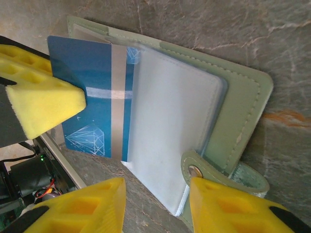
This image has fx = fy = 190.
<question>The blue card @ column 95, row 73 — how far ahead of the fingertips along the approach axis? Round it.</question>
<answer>4 cm</answer>
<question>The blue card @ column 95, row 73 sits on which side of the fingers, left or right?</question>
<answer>left</answer>
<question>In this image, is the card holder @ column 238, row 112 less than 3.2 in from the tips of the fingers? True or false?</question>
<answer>true</answer>
